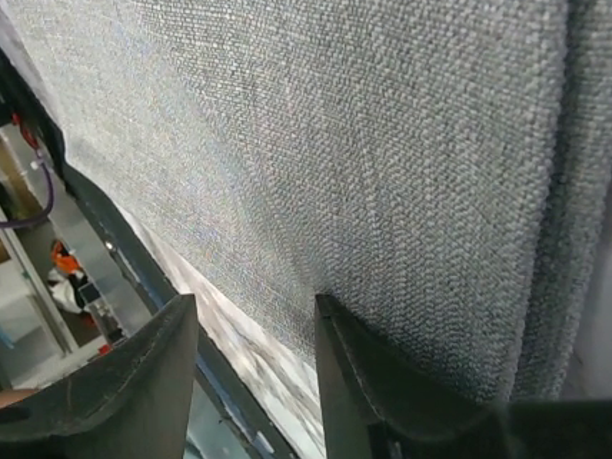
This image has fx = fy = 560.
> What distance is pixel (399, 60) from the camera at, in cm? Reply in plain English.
The depth of pixel (399, 60) is 8.3 cm.
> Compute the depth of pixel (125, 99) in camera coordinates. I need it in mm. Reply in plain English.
The camera is separated from pixel (125, 99) by 192 mm.
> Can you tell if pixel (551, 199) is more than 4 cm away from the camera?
yes
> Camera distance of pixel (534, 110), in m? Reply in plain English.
The distance between the lens and pixel (534, 110) is 0.068 m.
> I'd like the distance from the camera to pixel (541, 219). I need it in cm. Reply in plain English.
The distance from the camera to pixel (541, 219) is 7.6 cm.
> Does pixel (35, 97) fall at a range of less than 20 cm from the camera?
no
